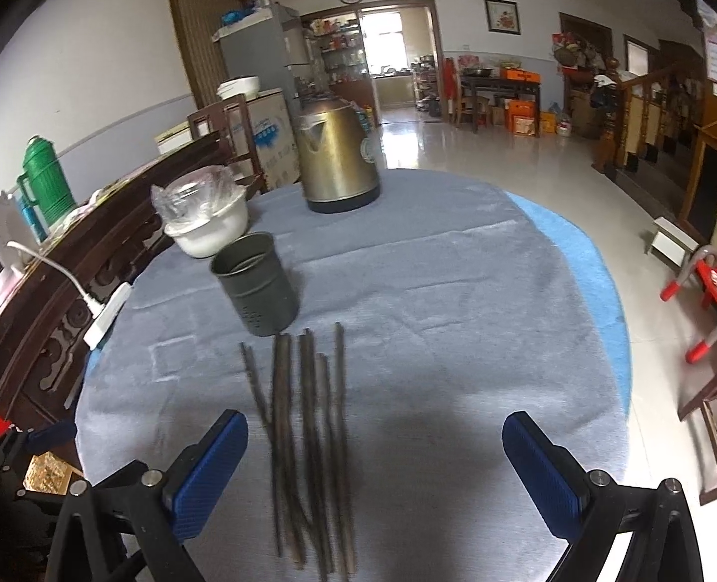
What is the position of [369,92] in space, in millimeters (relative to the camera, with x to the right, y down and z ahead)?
(129, -2902, 3788)

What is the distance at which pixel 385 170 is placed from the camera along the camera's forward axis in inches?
28.16

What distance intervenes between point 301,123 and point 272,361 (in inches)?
16.54

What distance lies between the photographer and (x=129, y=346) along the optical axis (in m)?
0.399

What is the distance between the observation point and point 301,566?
0.160 m

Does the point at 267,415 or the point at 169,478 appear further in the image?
the point at 267,415

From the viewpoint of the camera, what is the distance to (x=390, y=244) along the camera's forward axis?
0.455m

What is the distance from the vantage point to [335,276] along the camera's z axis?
0.419 meters

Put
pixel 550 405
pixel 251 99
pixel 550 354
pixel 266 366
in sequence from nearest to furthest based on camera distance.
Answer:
pixel 550 405
pixel 550 354
pixel 266 366
pixel 251 99

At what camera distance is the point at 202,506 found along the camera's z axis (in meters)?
0.066

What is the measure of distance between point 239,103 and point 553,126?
399.4 cm

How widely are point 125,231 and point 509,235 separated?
77.5cm

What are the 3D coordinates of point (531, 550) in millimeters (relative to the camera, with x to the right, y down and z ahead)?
(127, 187, 135)

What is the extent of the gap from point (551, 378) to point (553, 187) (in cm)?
227.9

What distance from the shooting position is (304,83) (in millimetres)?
2545

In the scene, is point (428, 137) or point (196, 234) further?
point (428, 137)

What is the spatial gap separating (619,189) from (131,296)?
10.384ft

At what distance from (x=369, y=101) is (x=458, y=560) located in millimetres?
4759

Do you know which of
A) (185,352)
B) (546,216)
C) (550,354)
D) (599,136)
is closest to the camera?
(550,354)

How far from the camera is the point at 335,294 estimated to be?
0.390 meters

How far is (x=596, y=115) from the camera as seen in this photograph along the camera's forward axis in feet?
8.832

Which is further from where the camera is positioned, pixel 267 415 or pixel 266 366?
pixel 266 366

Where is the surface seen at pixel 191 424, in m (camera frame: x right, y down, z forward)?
(-0.185, 0.139, 0.276)
